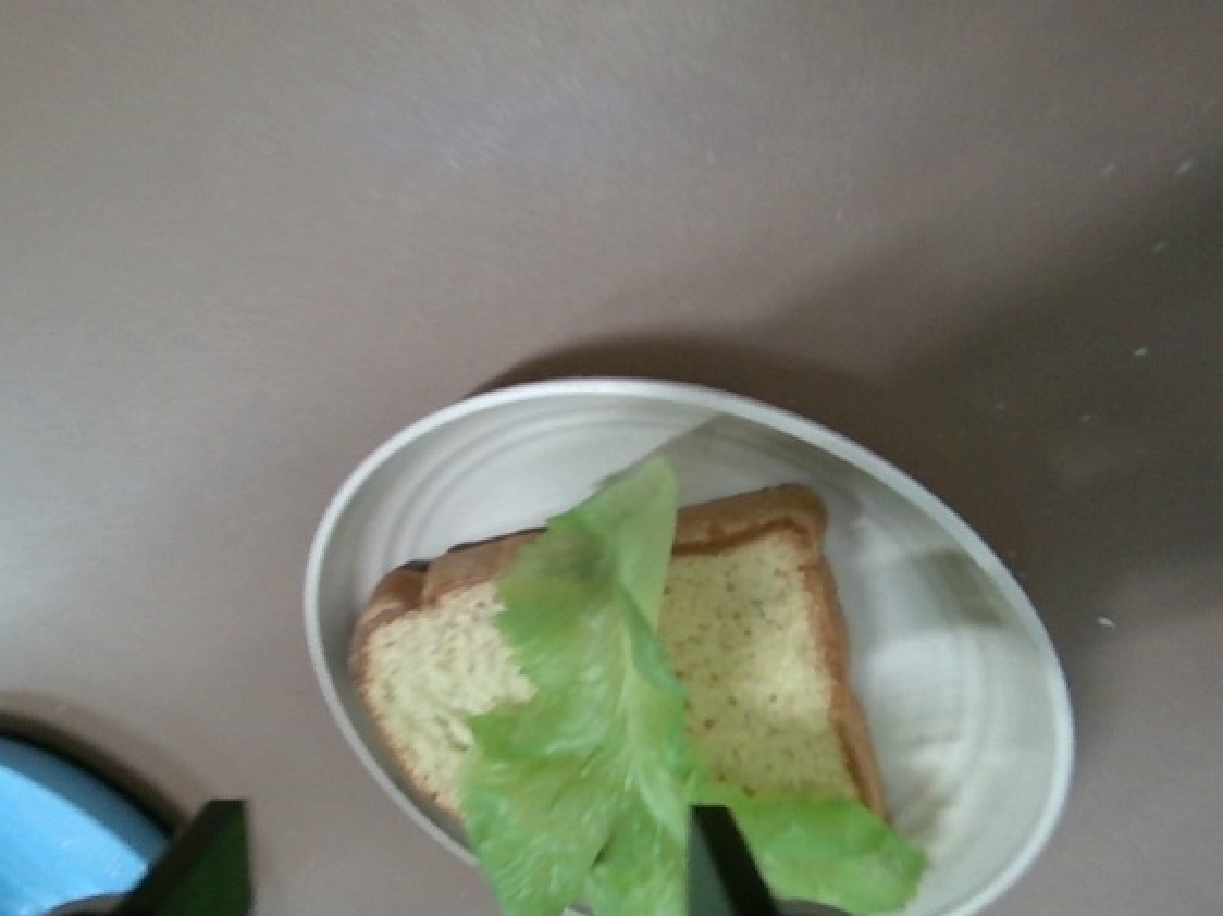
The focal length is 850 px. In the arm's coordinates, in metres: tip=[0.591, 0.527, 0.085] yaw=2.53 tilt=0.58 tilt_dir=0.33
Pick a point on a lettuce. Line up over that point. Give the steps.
Lettuce: pixel (582, 782)
Going straight down, the gripper lands at: (568, 648)
Gap right in the image ≈ 0.007 m
Gap up in the image ≈ -0.041 m
Image right, in the arm's axes = (cos(yaw), sin(yaw)) = (cos(2.53), sin(2.53)) = (-0.819, 0.574)
Image up, in the arm's axes = (-sin(yaw), cos(yaw)) = (-0.574, -0.819)
Move = gap right × image right + gap up × image up = 0.007 × (-0.819, 0.574) + (-0.041) × (-0.574, -0.819) = (0.018, 0.038) m
New position = tip + move = (0.591, 0.527) + (0.018, 0.038) = (0.609, 0.565) m
Length of the move = √(0.018² + 0.038²) = 0.042 m
Lined up before moving (within 0.02 m)? 0.042 ≥ 0.02, so no
